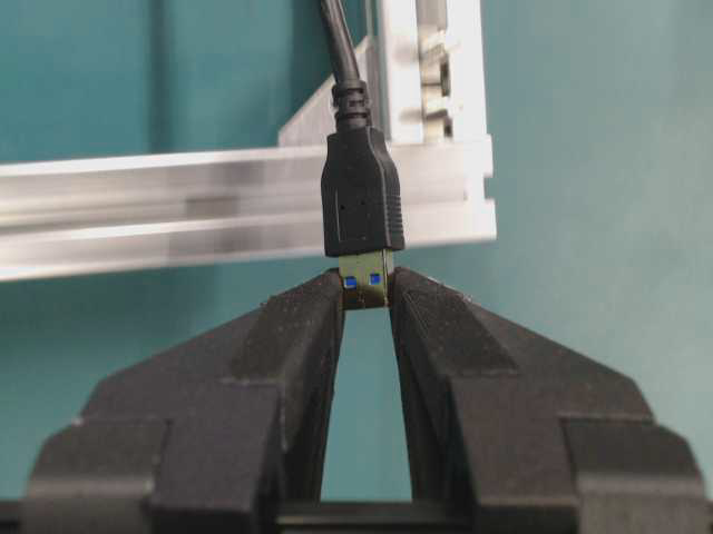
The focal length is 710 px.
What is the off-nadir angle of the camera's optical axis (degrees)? 11
